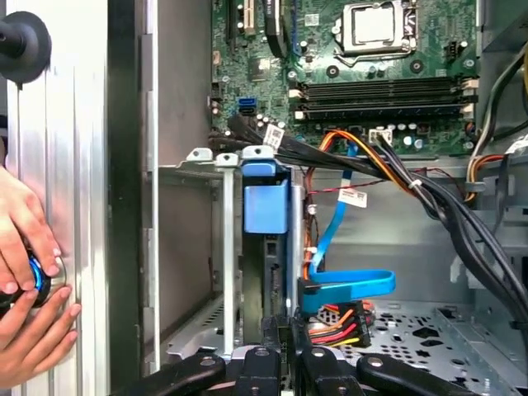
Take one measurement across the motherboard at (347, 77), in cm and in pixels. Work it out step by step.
Physical size ≈ 24.0 cm
Edge pixels: (213, 77), (477, 77)
Size in pixels = 477 − 213 = 264 px
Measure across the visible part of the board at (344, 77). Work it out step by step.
Physical size ≈ 20.1 cm
Edge pixels: (213, 77), (426, 77)
Size in pixels = 426 − 213 = 213 px
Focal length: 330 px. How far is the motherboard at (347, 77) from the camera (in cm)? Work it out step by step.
Depth = focal length × physical size ÷ size in pixels = 330 × 24.0 ÷ 264 = 30.0 cm
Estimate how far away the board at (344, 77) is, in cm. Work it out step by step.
Depth = focal length × physical size ÷ size in pixels = 330 × 20.1 ÷ 213 = 31.1 cm
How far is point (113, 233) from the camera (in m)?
0.179
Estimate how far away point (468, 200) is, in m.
0.261
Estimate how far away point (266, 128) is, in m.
0.319
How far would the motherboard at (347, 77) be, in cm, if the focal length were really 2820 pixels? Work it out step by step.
Depth = focal length × physical size ÷ size in pixels = 2820 × 24.0 ÷ 264 = 256.4 cm
